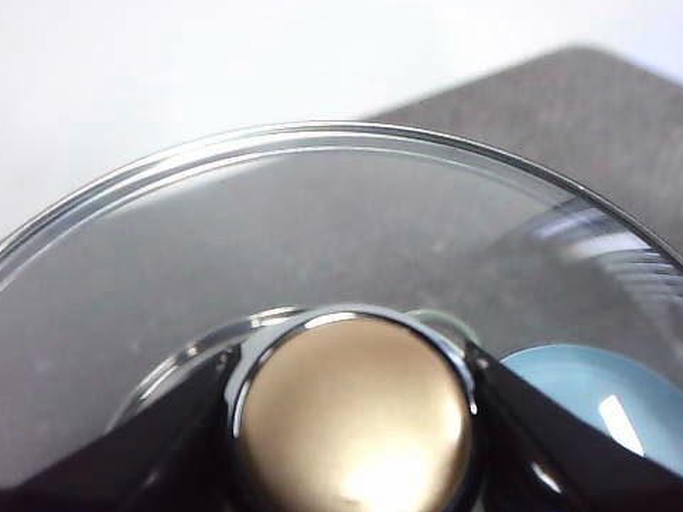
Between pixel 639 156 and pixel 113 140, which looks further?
pixel 639 156

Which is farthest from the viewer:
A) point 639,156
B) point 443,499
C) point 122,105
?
point 639,156

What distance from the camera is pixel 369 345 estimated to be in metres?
0.106

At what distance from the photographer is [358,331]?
0.356 ft

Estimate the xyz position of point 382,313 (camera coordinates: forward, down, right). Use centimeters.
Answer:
(11.3, 1.0, 0.7)

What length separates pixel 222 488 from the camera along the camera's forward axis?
0.367 ft

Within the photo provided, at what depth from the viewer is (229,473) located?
4.06 inches

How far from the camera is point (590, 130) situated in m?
0.877

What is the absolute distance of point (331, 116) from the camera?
0.898 m

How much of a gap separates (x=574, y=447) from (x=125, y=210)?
15.6 cm

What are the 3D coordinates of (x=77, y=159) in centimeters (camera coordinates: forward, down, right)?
(72.3, -10.9, -29.6)

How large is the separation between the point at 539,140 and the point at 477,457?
32.27 inches

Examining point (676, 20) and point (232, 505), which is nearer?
point (232, 505)

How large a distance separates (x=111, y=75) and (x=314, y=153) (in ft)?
1.810

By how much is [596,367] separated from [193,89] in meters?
0.527

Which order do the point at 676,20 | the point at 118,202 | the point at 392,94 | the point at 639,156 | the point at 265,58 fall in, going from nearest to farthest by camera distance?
1. the point at 118,202
2. the point at 265,58
3. the point at 639,156
4. the point at 392,94
5. the point at 676,20

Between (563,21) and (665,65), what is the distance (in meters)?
0.397

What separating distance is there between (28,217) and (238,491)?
717 millimetres

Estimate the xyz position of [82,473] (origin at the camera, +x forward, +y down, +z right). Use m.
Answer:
(0.084, 0.028, -0.033)

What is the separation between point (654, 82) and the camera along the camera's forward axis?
97.4cm

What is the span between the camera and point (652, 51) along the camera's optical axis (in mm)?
1249

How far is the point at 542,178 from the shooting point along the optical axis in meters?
0.212

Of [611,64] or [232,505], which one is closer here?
[232,505]
